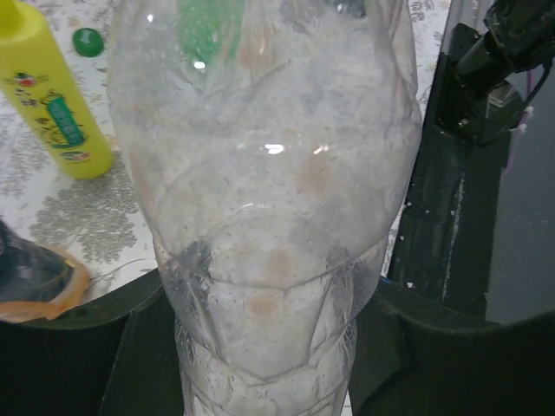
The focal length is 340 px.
Of the slim yellow bottle at pixel (37,82) and the small round cap at pixel (88,41), which lies nearer to the camera?
1. the slim yellow bottle
2. the small round cap
1. the slim yellow bottle
is the small round cap at pixel (88,41) over 2 in wide
1. Yes
2. No
2. No
